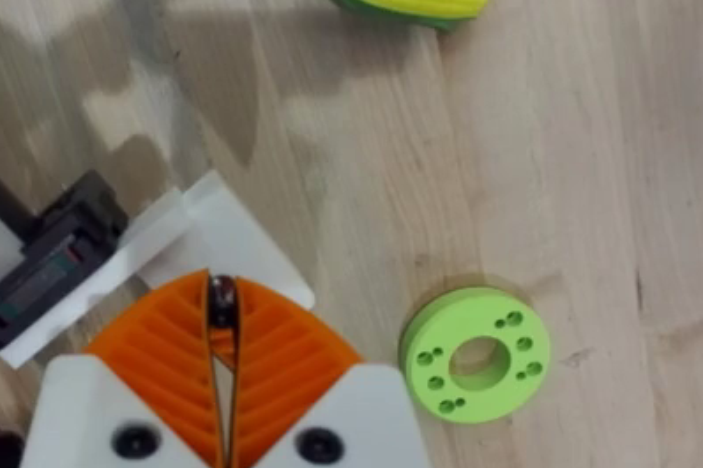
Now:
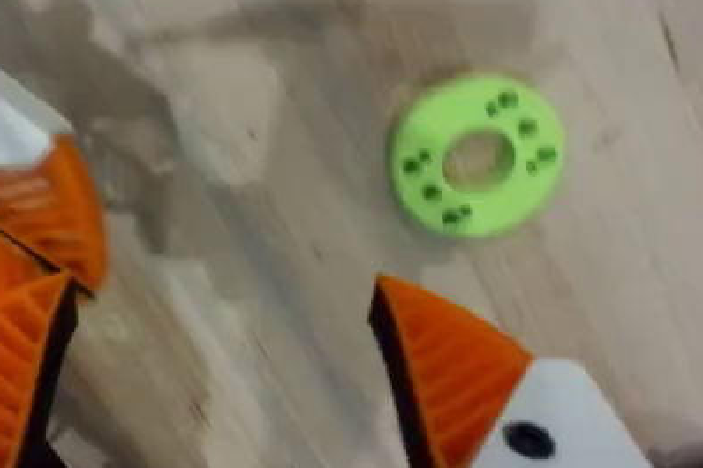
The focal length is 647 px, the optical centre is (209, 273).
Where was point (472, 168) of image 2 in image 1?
[468, 363]
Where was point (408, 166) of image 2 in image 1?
[421, 357]
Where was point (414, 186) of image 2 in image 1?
[423, 374]
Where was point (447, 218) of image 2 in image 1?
[444, 405]
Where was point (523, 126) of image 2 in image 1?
[521, 341]
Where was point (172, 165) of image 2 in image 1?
hidden
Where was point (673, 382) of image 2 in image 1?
out of view
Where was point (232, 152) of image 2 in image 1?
hidden
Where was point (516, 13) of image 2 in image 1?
[531, 245]
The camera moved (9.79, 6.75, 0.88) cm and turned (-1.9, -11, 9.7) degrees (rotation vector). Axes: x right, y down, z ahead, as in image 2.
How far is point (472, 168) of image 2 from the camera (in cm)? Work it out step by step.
Same point in image 1: (468, 363)
Lens distortion: small
Corrected for the turn = (468, 363) rotated by (1.9, 11, -9.7) degrees = (636, 289)
Shift in x = 636 - 472 = 164 px
Pixels from centre = 636 - 209 = 427 px
Depth = (focal length * move right - pixels from centre * move ahead) / shift = (647 * 9.79 - 427 * 0.88) / 164 = (6334.13 - 375.76) / 164 = 5958.37 / 164 = 36.3 cm
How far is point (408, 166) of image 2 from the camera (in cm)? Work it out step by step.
Same point in image 1: (421, 357)
Lens distortion: small
Corrected for the turn = (421, 357) rotated by (1.9, 11, -9.7) degrees = (579, 291)
Shift in x = 579 - 408 = 171 px
Pixels from centre = 579 - 209 = 370 px
Depth = (focal length * move right - pixels from centre * move ahead) / shift = (647 * 9.79 - 370 * 0.88) / 171 = (6334.13 - 325.6) / 171 = 6008.53 / 171 = 35.1 cm
